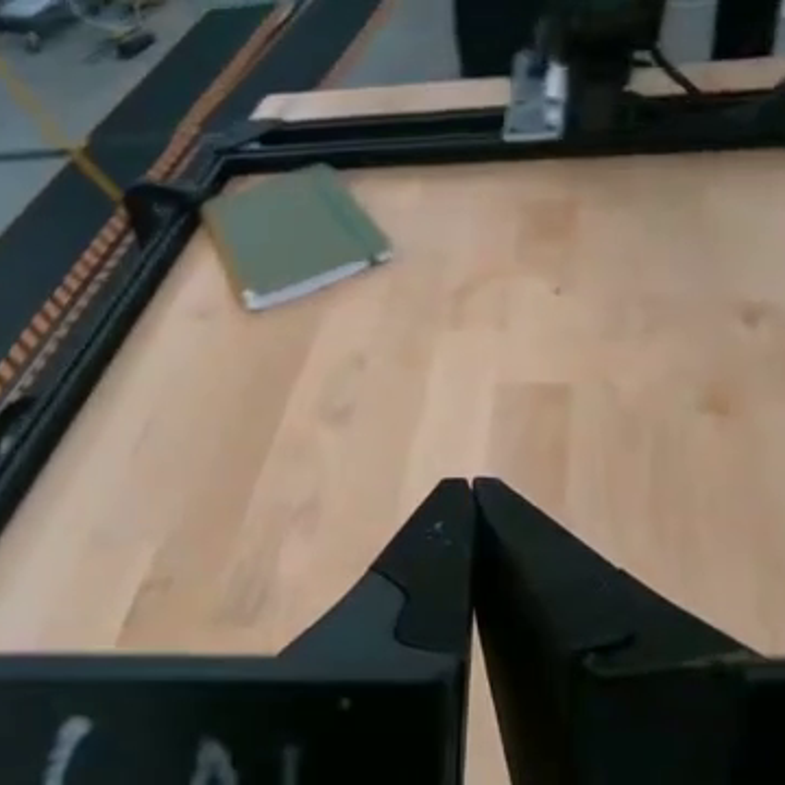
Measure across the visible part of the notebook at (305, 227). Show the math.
Real span ≈ 12.7 cm
Endpoints: (225, 261), (358, 205)
Apparent span = √((358 - 225)² + (261 - 205)²) = 144 px
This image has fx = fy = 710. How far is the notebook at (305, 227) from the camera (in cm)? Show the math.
Distance = focal length · real span / apparent span = 710 · 12.7 / 144 = 62.6 cm
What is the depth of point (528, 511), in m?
0.093
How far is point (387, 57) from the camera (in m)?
2.937
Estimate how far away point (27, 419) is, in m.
0.492
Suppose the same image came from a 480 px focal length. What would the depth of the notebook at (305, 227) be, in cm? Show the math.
Distance = focal length · real span / apparent span = 480 · 12.7 / 144 = 42.3 cm
